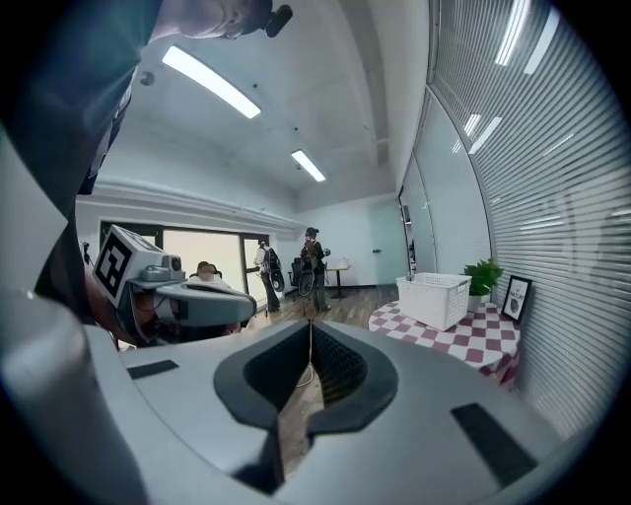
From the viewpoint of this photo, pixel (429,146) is 114.0 cm away.
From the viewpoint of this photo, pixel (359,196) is 390.8 cm away.
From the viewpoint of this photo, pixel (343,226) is 411.9 cm away.
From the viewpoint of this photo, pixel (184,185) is 177.5 cm away.
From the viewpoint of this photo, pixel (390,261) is 362.1 cm away.
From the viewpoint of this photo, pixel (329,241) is 428.8 cm away.
